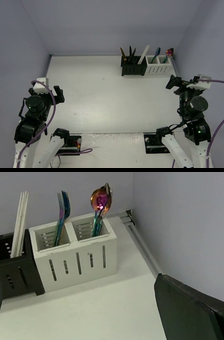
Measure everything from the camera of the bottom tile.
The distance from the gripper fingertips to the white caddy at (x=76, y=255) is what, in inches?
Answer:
16.4
